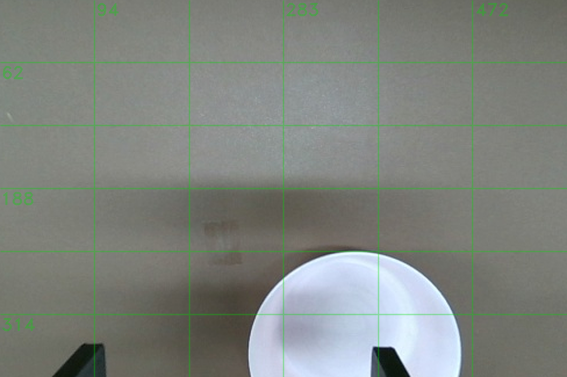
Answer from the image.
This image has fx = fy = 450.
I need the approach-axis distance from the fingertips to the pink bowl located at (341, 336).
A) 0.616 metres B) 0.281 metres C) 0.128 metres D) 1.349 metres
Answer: C) 0.128 metres
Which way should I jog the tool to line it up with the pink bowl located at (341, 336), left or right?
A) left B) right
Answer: B) right
